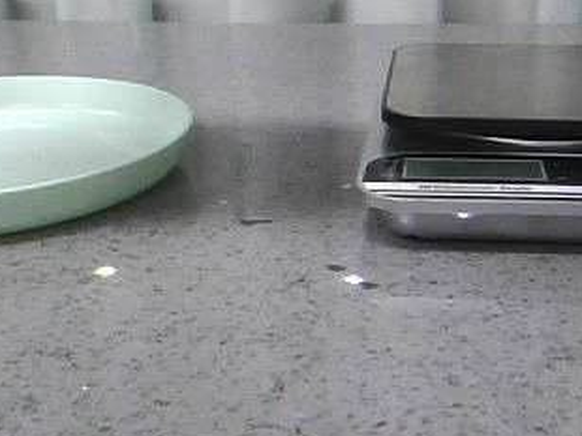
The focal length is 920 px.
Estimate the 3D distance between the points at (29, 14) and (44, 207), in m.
0.553
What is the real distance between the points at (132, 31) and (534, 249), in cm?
54.1
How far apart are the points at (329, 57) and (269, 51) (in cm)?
8.1
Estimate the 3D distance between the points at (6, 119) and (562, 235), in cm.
31.2
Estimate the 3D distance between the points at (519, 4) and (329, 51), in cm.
17.4
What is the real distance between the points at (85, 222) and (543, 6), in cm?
51.1
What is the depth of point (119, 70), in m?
0.780
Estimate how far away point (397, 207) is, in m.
0.329
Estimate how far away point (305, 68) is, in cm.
80.9
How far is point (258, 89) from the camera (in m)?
0.781
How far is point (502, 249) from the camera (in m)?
0.338
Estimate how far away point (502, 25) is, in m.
0.834
